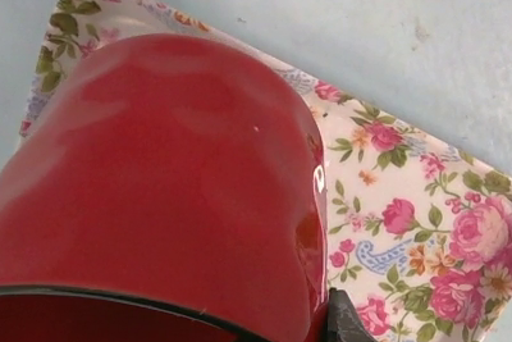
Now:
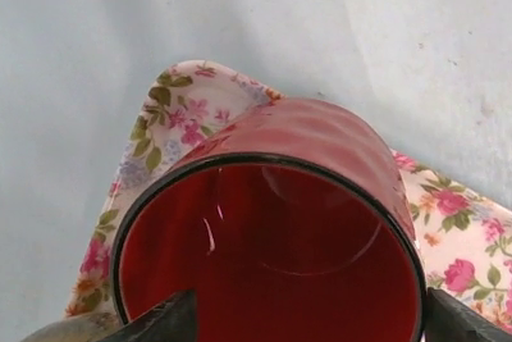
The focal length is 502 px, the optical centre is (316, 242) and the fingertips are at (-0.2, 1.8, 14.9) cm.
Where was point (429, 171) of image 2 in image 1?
[355, 100]
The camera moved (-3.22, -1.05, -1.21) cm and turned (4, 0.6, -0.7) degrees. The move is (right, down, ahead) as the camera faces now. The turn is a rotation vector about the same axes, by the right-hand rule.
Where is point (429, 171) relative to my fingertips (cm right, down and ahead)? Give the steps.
In image 1: (355, 100)
Lens distortion: small
Corrected for the turn = (355, 100) rotated by (-4, -0.6, 0.7) degrees = (351, 138)
Shift in x = 351 - 429 = -78 px
Pixels from centre = 351 - 316 = 35 px
Depth = (focal length * move right - pixels from centre * move ahead) / shift = (502 * (-3.22) - 35 * (-1.21)) / (-78) = (-1616.44 - (-42.35)) / (-78) = -1574.09 / (-78) = 20.2 cm
Right of the camera = (x - centre x) * depth / focal length = (429 - 316) * 20.2 / 502 = 4.5 cm
Down from the camera = (y - centre y) * depth / focal length = (171 - 242) * 20.2 / 502 = -2.9 cm
From the fingertips = (right, down, depth) - fingertips = (4.5, -2.9, 20.2) - (-0.2, 1.8, 14.9) = (4.7, -4.7, 5.3) cm
Between the fingers? no
